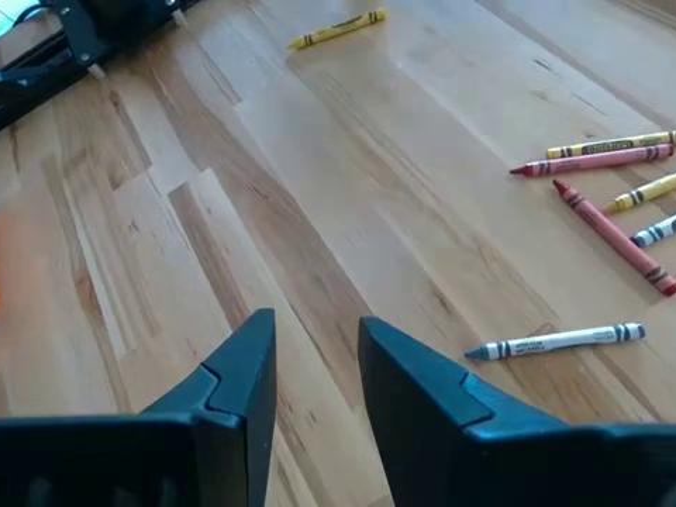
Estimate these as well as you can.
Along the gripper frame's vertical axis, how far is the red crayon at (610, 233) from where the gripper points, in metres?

For the arm to point straight at the red crayon at (610, 233), its up/down shift in gripper coordinates is 0.027 m down.

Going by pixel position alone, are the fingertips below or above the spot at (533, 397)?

In the picture, the fingertips are above the spot at (533, 397).

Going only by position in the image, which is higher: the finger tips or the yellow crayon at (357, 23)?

The yellow crayon at (357, 23) is higher in the image.

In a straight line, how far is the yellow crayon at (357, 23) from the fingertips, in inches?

Distance from the claw tips to the yellow crayon at (357, 23) is estimated at 15.1 in.

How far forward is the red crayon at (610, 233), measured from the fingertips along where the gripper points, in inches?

The along-axis distance from the fingertips to the red crayon at (610, 233) works out to 6.4 in.

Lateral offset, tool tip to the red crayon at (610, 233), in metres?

With respect to the gripper tips, the lateral displacement of the red crayon at (610, 233) is 0.183 m right.

